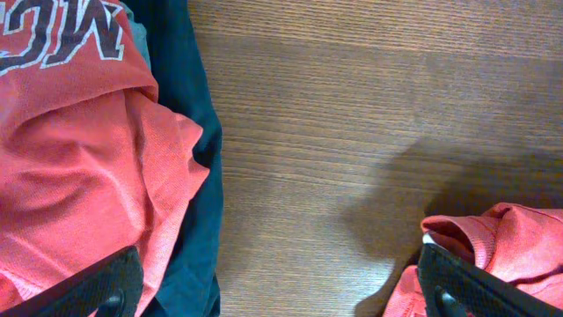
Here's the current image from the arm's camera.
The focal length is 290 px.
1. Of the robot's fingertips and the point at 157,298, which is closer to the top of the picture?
The robot's fingertips.
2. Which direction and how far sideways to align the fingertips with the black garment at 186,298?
Left: 53 millimeters.
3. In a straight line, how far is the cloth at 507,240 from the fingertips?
152 millimeters.
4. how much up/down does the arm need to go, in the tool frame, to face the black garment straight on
Down: 68 millimeters.
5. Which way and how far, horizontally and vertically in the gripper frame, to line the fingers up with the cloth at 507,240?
Right: 133 millimeters, down: 44 millimeters.
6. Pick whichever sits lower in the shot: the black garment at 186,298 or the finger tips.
The black garment at 186,298.
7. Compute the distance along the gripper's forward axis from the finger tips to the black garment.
38 millimeters.
